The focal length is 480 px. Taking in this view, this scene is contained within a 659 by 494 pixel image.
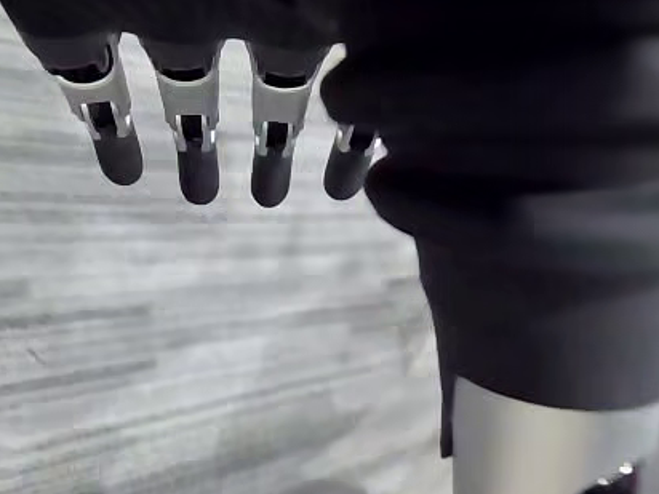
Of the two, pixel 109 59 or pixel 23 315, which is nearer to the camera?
pixel 109 59

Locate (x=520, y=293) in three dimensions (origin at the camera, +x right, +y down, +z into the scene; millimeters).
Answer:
(25, 6, 66)

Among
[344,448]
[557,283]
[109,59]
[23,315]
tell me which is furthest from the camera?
[344,448]

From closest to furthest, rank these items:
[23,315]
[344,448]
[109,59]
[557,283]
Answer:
1. [557,283]
2. [109,59]
3. [23,315]
4. [344,448]

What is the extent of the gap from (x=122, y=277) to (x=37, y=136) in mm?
178

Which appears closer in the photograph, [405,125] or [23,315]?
[405,125]

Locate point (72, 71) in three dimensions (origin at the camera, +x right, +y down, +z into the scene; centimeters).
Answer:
(-5.9, -4.0, 10.8)

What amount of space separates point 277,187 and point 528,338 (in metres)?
0.128

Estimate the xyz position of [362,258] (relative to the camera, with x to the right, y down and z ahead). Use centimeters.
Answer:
(5.3, 2.0, 80.1)

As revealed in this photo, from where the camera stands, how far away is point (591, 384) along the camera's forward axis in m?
0.074

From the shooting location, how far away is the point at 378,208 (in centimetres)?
7.8

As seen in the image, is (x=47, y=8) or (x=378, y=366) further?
(x=378, y=366)

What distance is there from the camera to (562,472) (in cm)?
8.7

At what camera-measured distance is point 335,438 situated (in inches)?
27.99

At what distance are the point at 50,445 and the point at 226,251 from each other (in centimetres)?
29.9

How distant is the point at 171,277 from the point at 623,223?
0.576m

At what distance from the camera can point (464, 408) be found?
88mm

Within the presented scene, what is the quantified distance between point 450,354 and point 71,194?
1.777 ft

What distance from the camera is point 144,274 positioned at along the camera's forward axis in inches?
22.21

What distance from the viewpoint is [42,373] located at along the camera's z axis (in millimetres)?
484

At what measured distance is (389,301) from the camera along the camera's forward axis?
2.715 feet

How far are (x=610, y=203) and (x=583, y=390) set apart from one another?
0.107 ft

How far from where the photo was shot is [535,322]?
0.068 metres
